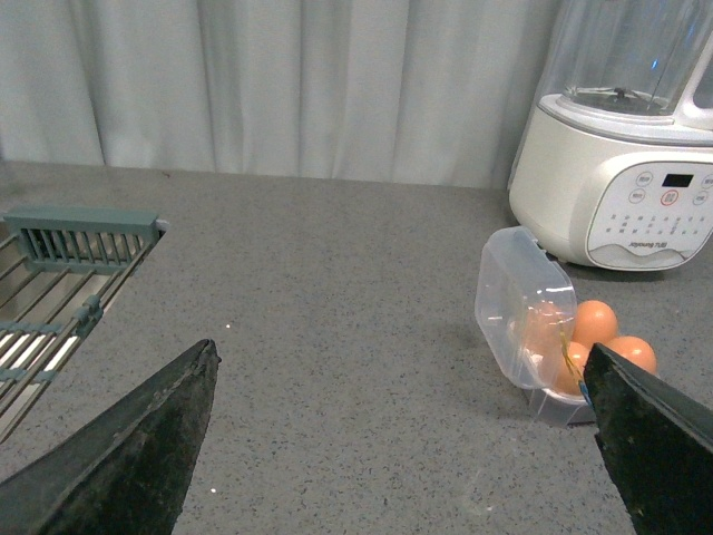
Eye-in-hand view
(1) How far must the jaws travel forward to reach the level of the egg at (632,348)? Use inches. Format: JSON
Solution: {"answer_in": 7.2}
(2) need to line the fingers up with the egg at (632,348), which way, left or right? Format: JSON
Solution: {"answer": "right"}
